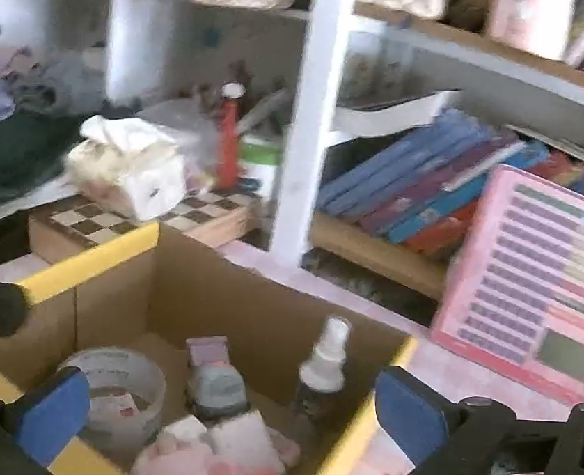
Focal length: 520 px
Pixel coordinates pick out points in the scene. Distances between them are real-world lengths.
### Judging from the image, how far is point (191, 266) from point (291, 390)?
13.3 cm

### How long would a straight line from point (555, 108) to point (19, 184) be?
74.5 cm

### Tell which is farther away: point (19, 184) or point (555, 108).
point (555, 108)

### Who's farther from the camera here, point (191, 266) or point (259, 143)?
point (259, 143)

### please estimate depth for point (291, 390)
41.8 cm

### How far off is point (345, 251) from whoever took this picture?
65.4 cm

